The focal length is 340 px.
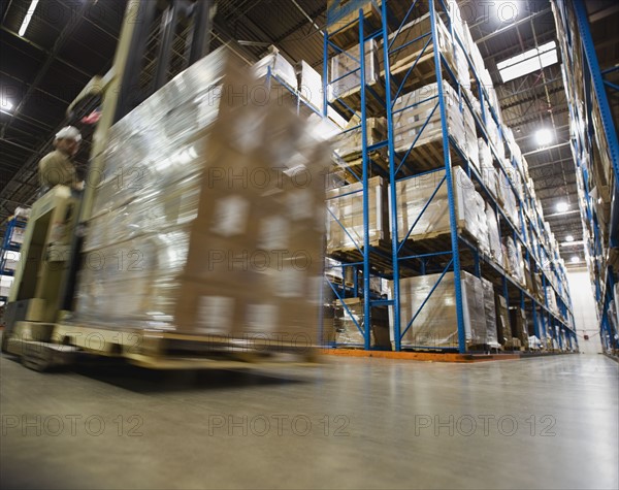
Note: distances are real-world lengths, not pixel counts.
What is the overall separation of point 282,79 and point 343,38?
1.42 metres

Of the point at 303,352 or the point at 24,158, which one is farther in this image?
the point at 24,158

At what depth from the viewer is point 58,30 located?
8.61 meters

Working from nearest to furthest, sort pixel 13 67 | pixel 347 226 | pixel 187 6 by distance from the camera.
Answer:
1. pixel 187 6
2. pixel 347 226
3. pixel 13 67

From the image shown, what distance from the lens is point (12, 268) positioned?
40.4ft

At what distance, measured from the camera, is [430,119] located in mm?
4824

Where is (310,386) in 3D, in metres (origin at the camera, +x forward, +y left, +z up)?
(1.55, 0.00, -0.64)

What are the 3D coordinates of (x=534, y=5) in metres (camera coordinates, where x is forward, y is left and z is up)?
(9.05, -5.98, 6.35)

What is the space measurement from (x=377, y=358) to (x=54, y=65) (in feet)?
37.7

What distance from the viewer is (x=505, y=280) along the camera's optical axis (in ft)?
22.1

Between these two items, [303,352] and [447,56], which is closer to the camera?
[303,352]

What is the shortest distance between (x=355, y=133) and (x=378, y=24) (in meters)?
2.27

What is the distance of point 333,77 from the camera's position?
20.0ft

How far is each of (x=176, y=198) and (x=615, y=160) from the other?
2.82 metres

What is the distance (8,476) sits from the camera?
51cm

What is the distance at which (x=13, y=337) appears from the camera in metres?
2.10

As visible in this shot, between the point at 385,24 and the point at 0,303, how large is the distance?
1497 cm

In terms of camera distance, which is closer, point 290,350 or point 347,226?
point 290,350

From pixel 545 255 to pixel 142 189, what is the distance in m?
15.9

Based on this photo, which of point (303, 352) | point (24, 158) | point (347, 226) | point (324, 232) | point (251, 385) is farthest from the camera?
point (24, 158)

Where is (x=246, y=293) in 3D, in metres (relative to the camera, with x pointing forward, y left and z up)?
(1.58, 0.29, -0.22)

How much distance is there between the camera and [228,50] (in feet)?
5.23

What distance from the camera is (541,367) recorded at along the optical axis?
3494 mm
